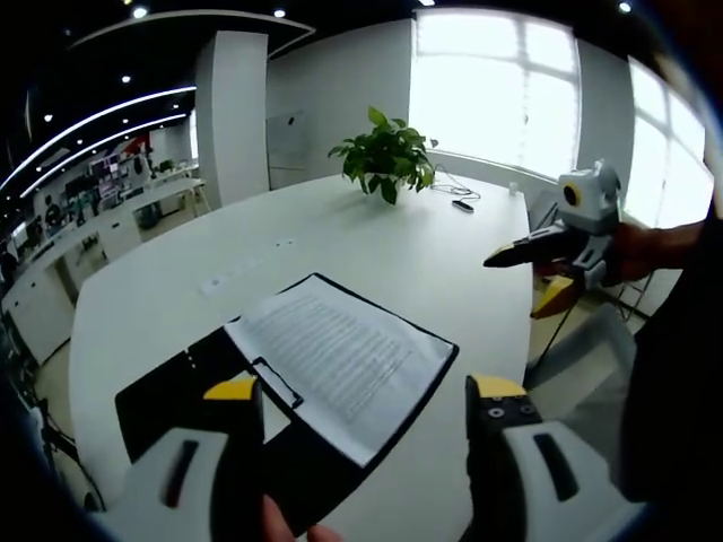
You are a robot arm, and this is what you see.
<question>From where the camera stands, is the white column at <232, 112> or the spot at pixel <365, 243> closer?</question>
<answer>the spot at pixel <365, 243></answer>
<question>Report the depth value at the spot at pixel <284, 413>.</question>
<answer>234 millimeters</answer>
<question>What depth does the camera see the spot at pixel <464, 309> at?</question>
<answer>405 millimeters</answer>
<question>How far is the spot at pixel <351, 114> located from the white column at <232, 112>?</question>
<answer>1407 millimeters</answer>
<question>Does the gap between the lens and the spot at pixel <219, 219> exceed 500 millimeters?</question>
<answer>yes</answer>
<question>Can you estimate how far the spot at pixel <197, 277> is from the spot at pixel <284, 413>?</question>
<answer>416 millimeters</answer>
